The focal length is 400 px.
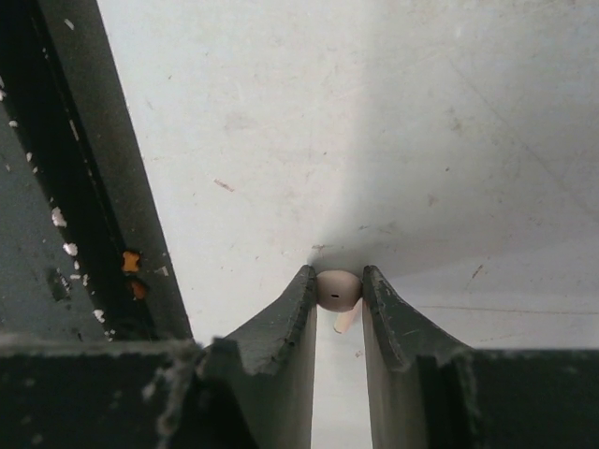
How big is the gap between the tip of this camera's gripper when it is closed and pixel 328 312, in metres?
0.021

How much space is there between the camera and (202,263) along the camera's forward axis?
15.5 centimetres

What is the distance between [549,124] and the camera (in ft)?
0.366

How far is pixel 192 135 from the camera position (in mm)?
128

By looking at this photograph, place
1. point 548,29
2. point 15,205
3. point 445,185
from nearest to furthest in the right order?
1. point 548,29
2. point 445,185
3. point 15,205

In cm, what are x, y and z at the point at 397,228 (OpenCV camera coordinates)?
(3.4, 0.1, 13.7)

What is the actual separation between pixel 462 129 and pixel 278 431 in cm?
9.6

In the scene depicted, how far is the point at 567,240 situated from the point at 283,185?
3.96 inches

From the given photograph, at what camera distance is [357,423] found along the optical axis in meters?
0.201

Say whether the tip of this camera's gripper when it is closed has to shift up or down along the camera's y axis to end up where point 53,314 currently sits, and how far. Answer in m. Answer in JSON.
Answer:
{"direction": "down", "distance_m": 0.019}

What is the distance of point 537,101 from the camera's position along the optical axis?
0.109 m

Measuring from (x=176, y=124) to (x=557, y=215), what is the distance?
0.127 m

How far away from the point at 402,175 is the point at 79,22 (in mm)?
108

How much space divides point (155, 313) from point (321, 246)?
9.4cm

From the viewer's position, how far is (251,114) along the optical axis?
122 millimetres

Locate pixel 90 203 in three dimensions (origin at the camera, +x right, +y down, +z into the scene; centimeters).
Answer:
(-7.7, -0.8, 15.7)

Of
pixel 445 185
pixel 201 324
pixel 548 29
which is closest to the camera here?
pixel 548 29

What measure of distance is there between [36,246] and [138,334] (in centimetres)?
5.9

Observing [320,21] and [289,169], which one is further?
[289,169]

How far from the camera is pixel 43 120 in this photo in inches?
5.37

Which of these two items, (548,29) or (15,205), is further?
(15,205)

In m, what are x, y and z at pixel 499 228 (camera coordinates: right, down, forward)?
(0.069, 0.001, 0.132)

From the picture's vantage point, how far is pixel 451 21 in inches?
3.99

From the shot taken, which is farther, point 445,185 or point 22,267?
point 22,267

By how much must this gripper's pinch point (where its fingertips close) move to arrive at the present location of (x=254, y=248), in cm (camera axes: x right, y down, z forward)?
(-3.1, -0.9, 0.0)

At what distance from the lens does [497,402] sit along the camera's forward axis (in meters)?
0.029

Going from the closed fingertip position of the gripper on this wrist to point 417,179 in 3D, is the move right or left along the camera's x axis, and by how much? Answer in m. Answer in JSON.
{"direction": "right", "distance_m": 0.023}
